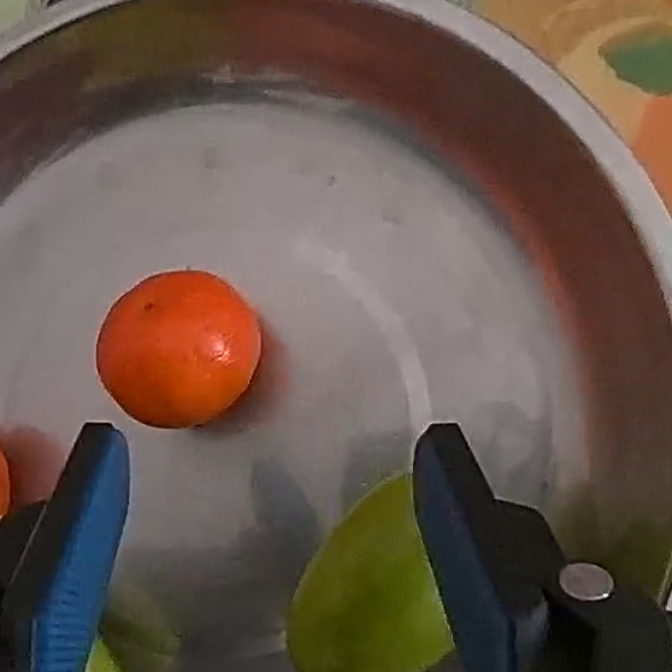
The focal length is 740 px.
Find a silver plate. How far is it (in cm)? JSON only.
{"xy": [438, 233], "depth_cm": 17.8}
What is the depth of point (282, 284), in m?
0.185
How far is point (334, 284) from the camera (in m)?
0.182
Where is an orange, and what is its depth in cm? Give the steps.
Location: (178, 347)
Edge pixels: (121, 406), (235, 292)
Apparent size = sqrt((235 - 121)**2 + (406 - 292)**2) = 161 px
Physical size ~ 3.6 cm
Depth = focal length * physical size / apparent size = 740 * 3.6 / 161 = 16.5 cm
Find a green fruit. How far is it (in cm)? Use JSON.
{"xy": [365, 613], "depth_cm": 13.0}
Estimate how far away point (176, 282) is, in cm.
16.3
